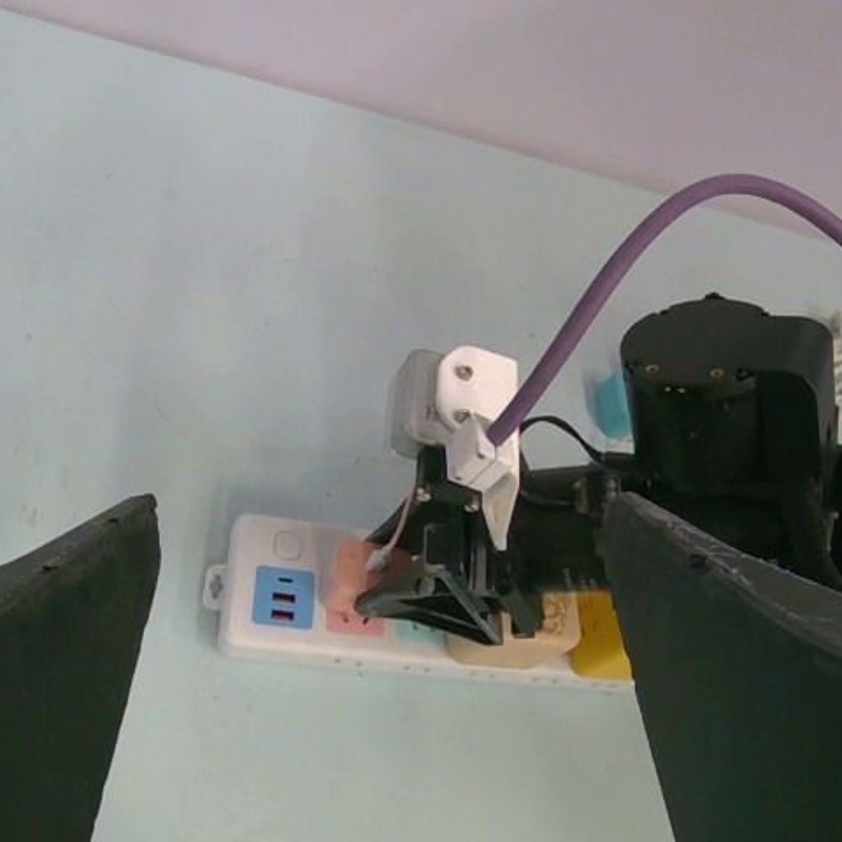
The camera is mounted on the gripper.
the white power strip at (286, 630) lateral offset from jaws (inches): left by 2.1
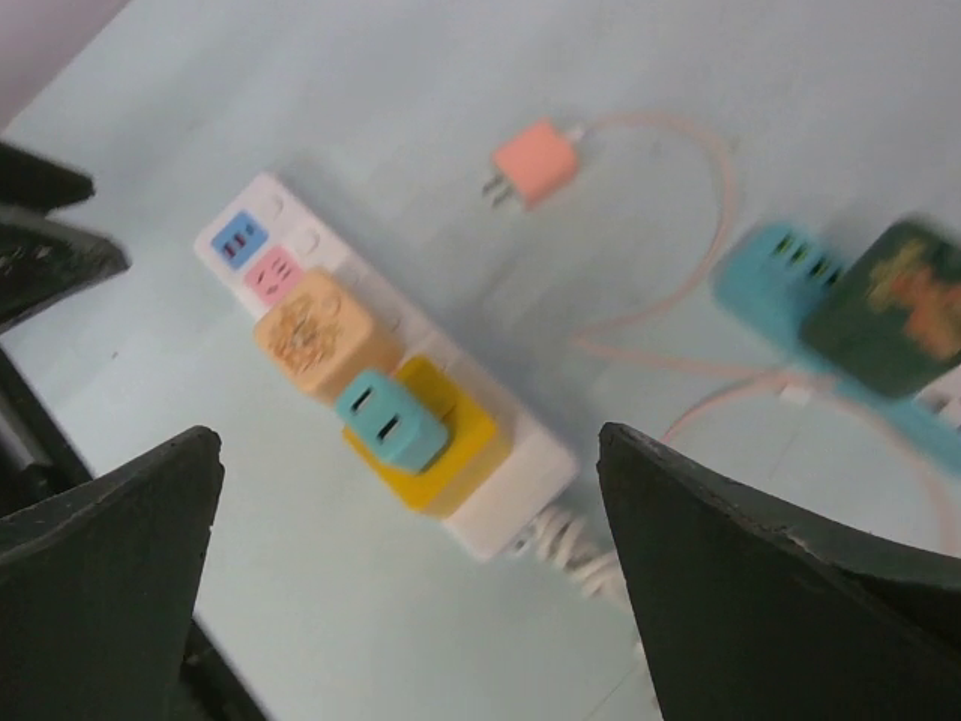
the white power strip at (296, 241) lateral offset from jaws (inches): left by 3.0
